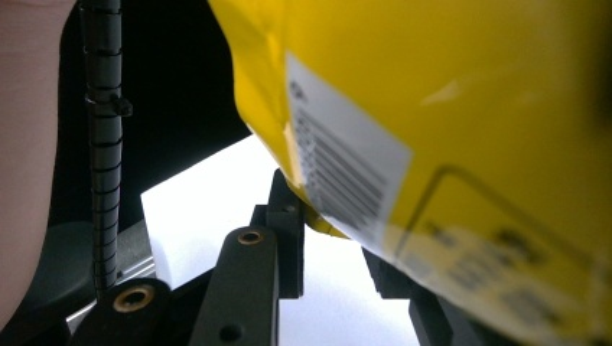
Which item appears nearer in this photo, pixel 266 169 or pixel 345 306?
pixel 345 306

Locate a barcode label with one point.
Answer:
(347,166)

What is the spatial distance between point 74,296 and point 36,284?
0.028 meters

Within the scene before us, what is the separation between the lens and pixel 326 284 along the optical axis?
0.744 ft

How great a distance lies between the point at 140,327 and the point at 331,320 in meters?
0.176

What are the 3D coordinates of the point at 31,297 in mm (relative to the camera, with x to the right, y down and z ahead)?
(-175, 80, 199)

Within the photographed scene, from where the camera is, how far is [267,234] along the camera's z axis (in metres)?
0.076

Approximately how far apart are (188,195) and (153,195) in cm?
4.9

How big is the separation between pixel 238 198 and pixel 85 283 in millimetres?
143

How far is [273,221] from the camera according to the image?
84mm

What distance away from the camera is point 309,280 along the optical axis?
0.764ft

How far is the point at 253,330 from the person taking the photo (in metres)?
0.052

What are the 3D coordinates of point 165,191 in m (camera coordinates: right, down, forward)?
(-0.161, 0.021, 0.359)

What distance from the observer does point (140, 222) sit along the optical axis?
1148 millimetres

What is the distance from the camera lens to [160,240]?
30.4 centimetres

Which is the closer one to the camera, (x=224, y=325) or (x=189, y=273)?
(x=224, y=325)

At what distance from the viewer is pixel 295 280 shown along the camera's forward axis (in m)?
0.082

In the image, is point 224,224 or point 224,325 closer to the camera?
point 224,325
